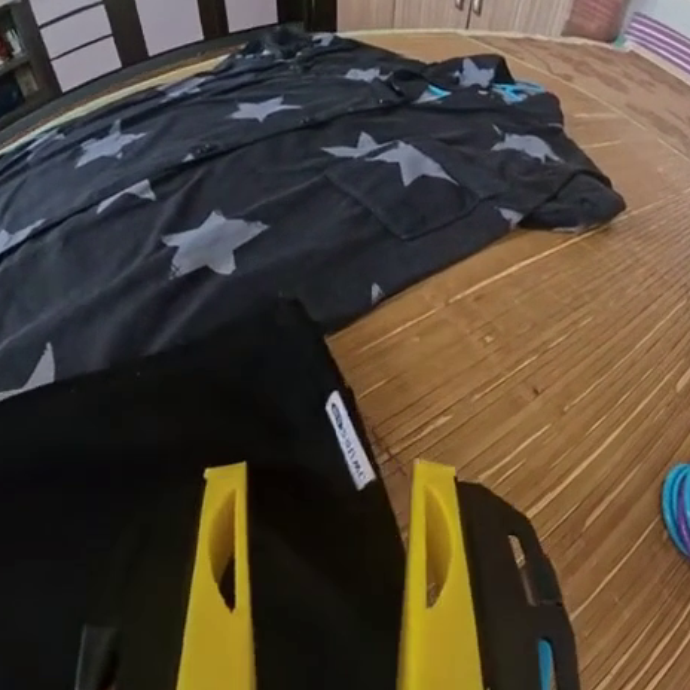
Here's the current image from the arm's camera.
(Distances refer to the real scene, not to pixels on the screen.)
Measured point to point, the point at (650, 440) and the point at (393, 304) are 20.2 centimetres apart.
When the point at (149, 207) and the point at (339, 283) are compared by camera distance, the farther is the point at (149, 207).
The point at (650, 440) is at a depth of 23.9 centimetres.
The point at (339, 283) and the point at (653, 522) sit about 26.2 centimetres from each other.
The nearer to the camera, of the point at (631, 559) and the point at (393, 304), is the point at (631, 559).
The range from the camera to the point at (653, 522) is 20.4 centimetres.
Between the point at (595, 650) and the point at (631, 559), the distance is 6.0 centimetres.
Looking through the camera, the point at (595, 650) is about 15.9 centimetres away.
